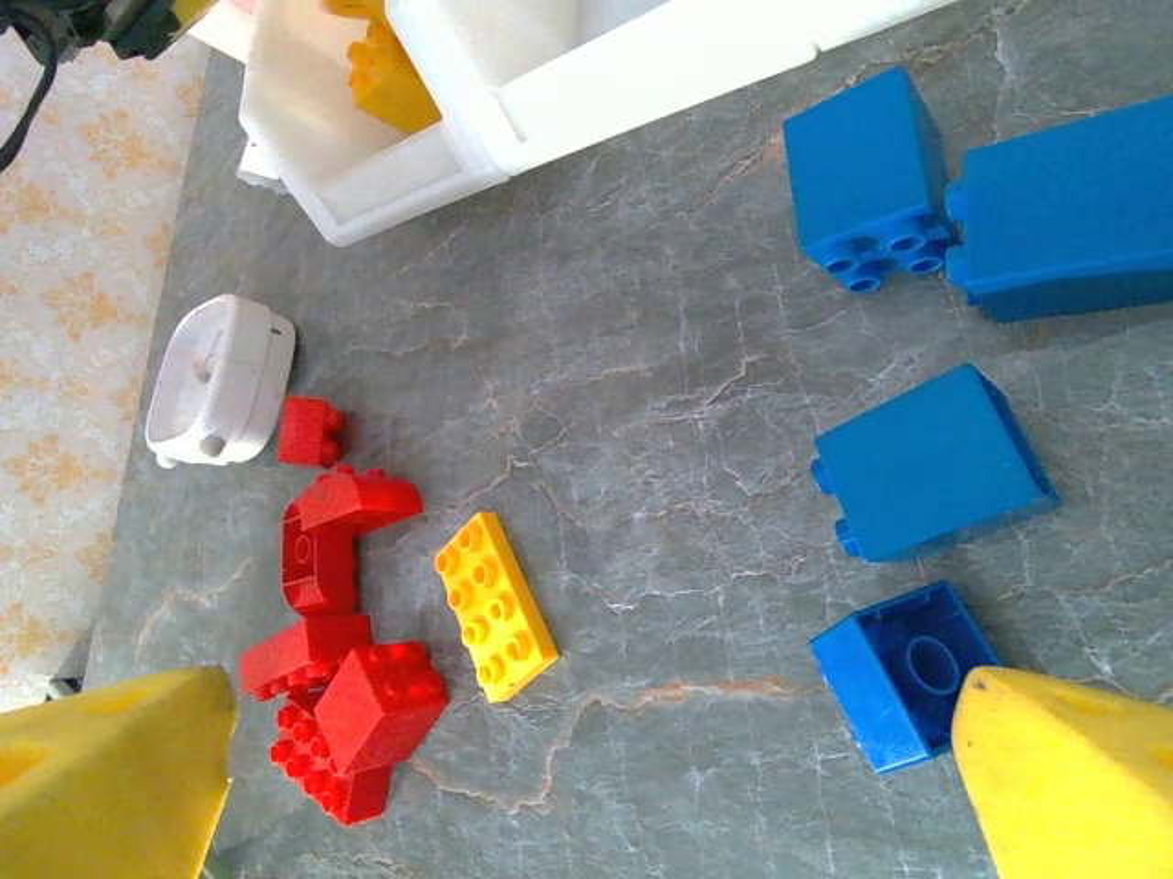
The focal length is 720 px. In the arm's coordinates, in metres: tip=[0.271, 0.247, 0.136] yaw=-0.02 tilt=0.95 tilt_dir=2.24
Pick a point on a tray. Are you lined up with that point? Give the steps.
Tray: at (550, 92)
Spot straight below the gripper: (854, 659)
Offset right in the image ≈ -0.082 m
Offset up in the image ≈ 0.176 m
Image right, in the arm's axes = (cos(yaw), sin(yaw)) = (cos(-0.02), sin(-0.02)) = (1.000, -0.020)
Image up, in the arm's axes = (-sin(yaw), cos(yaw)) = (0.020, 1.000)
Move = offset right × image right + offset up × image up = -0.082 × (1.000, -0.020) + 0.176 × (0.020, 1.000) = (-0.078, 0.178) m
Goal = tip + move = (0.271, 0.247) + (-0.078, 0.178) = (0.193, 0.425) m
Distance to move = √((-0.078)² + 0.178²) = 0.194 m
Lined up (within 0.02 m)? 0.194 ≥ 0.02, so no
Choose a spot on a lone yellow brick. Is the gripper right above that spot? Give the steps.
Lone yellow brick: at (495, 607)
Spot straight below the gripper: (854, 659)
Offset right in the image ≈ -0.139 m
Offset up in the image ≈ 0.010 m
Image right, in the arm's axes = (cos(yaw), sin(yaw)) = (cos(-0.02), sin(-0.02)) = (1.000, -0.020)
Image up, in the arm's axes = (-sin(yaw), cos(yaw)) = (0.020, 1.000)
Move = offset right × image right + offset up × image up = -0.139 × (1.000, -0.020) + 0.010 × (0.020, 1.000) = (-0.139, 0.013) m
Goal = tip + move = (0.271, 0.247) + (-0.139, 0.013) = (0.132, 0.260) m
Distance to move = √((-0.139)² + 0.013²) = 0.140 m
Lined up (within 0.02 m)? 0.140 ≥ 0.02, so no
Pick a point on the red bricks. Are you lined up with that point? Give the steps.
Red bricks: at (339, 623)
Spot straight below the gripper: (854, 659)
Offset right in the image ≈ -0.234 m
Offset up in the image ≈ 0.002 m
Image right, in the arm's axes = (cos(yaw), sin(yaw)) = (cos(-0.02), sin(-0.02)) = (1.000, -0.020)
Image up, in the arm's axes = (-sin(yaw), cos(yaw)) = (0.020, 1.000)
Move = offset right × image right + offset up × image up = -0.234 × (1.000, -0.020) + 0.002 × (0.020, 1.000) = (-0.234, 0.007) m
Goal = tip + move = (0.271, 0.247) + (-0.234, 0.007) = (0.037, 0.254) m
Distance to move = √((-0.234)² + 0.007²) = 0.234 m
Lined up (within 0.02 m)? 0.234 ≥ 0.02, so no
